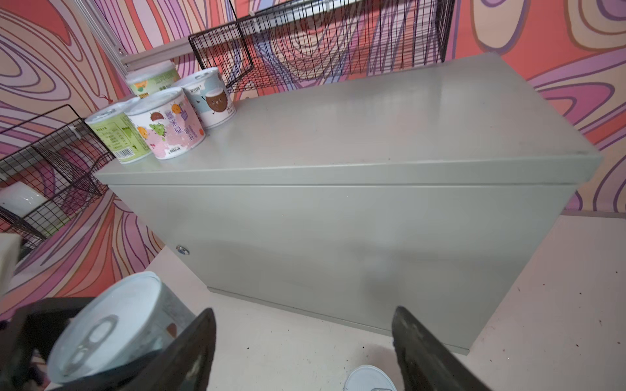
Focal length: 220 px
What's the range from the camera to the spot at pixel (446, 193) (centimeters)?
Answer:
about 17.0 centimeters
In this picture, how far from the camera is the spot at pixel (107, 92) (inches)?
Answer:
about 24.5 inches
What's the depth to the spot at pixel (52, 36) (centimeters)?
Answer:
about 52.2 centimeters
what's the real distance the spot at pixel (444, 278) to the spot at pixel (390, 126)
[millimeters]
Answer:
about 165 millimeters
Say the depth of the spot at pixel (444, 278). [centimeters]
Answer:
about 23.8 centimeters
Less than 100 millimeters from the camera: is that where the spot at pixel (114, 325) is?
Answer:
no
